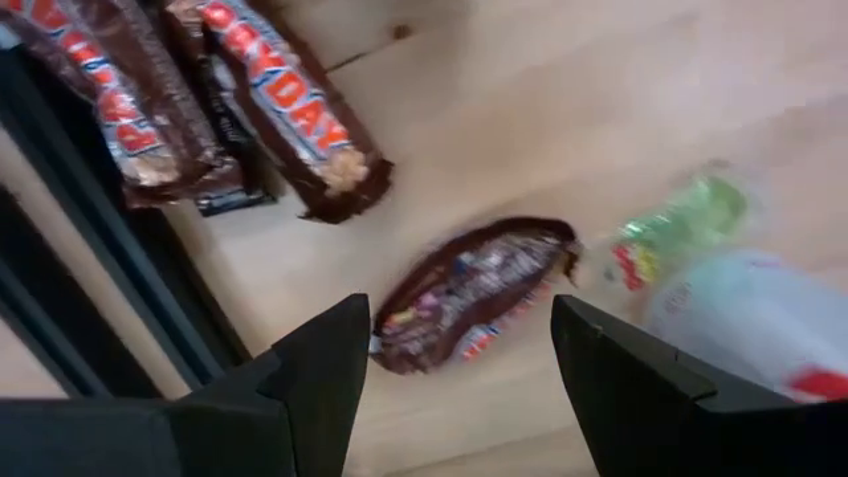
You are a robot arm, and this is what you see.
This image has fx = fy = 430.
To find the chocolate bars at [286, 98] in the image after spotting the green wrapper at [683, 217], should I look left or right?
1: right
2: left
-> 2: left
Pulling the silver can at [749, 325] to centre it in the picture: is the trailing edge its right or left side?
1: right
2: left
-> 1: right
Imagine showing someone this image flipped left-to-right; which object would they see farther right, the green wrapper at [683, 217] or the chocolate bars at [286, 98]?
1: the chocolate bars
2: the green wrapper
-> 1: the chocolate bars
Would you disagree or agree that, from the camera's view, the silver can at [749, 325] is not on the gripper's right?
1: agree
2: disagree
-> 2: disagree
